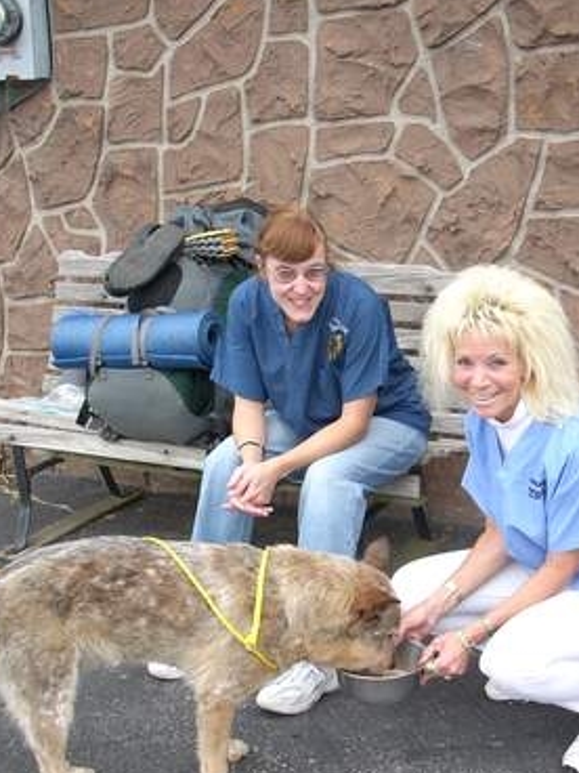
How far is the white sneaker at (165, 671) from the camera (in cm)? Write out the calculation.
Edge pixels: (146, 667), (183, 675)
Physical size parallel to the image plane ≈ 13.3 cm
Apparent size = √((183 − 146)² + (675 − 667)²) = 38 px
Focal length ≈ 1180 px
Distance from the camera = focal length × physical size ÷ apparent size = 1180 × 13.3 ÷ 38 = 413.0 cm
